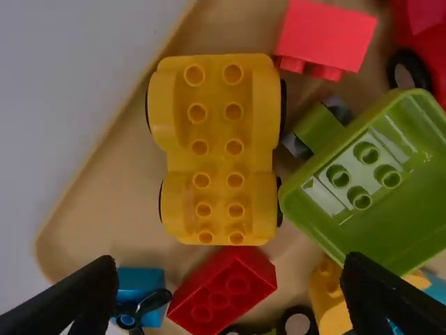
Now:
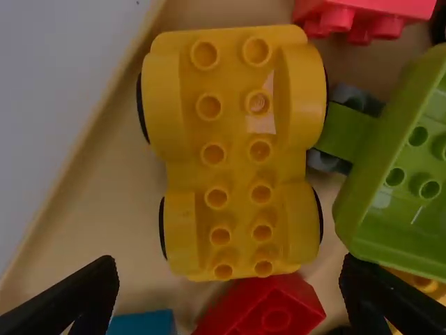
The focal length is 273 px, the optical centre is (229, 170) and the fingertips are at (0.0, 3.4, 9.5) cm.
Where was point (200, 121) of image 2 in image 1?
[190, 123]
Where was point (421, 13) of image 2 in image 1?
[349, 68]
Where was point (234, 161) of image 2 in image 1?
[215, 154]
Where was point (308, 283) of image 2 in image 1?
[271, 262]
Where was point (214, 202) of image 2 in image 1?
[200, 183]
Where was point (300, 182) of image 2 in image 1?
[265, 174]
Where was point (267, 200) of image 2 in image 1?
[240, 186]
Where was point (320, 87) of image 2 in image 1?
[277, 104]
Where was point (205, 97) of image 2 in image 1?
[193, 106]
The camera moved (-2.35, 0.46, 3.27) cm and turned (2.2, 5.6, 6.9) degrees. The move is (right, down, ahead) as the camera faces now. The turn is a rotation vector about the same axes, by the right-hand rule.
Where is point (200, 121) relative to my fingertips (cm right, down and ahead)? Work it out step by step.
In image 1: (190, 123)
Lens distortion: small
Corrected for the turn = (190, 123) rotated by (-2.2, -5.6, -6.9) degrees = (158, 140)
Shift in x = 158 − 200 = -42 px
Pixels from centre = 158 − 229 = -71 px
Depth = (focal length × move right − pixels from centre × move ahead) ÷ shift = (273 × (-2.35) − (-71) × 3.27) ÷ (-42) = (-641.55 − (-232.17)) ÷ (-42) = -409.38 ÷ (-42) = 9.7 cm
Right of the camera = (x − centre x) × depth ÷ focal length = (200 − 229) × 9.7 ÷ 273 = -1.0 cm
Down from the camera = (y − centre y) × depth ÷ focal length = (121 − 170) × 9.7 ÷ 273 = -1.7 cm
Offset = (right, down, depth) − fingertips = (-1.0, -1.7, 9.7) − (0.0, 3.4, 9.5) = (-1.0, -5.1, 0.2) cm
Between the fingers? no
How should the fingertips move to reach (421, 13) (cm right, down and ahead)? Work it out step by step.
In image 1: (349, 68)
Lens distortion: small
Corrected for the turn = (349, 68) rotated by (-2.2, -5.6, -6.9) degrees = (305, 72)
Shift in x = 305 − 421 = -116 px
Pixels from centre = 305 − 229 = 76 px
Depth = (focal length × move right − pixels from centre × move ahead) ÷ shift = (273 × (-2.35) − 76 × 3.27) ÷ (-116) = (-641.55 − 248.52) ÷ (-116) = -890.07 ÷ (-116) = 7.7 cm
Right of the camera = (x − centre x) × depth ÷ focal length = (421 − 229) × 7.7 ÷ 273 = 5.4 cm
Down from the camera = (y − centre y) × depth ÷ focal length = (13 − 170) × 7.7 ÷ 273 = -4.4 cm
Offset = (right, down, depth) − fingertips = (5.4, -4.4, 7.7) − (0.0, 3.4, 9.5) = (5.4, -7.8, -1.8) cm
Between the fingers? no
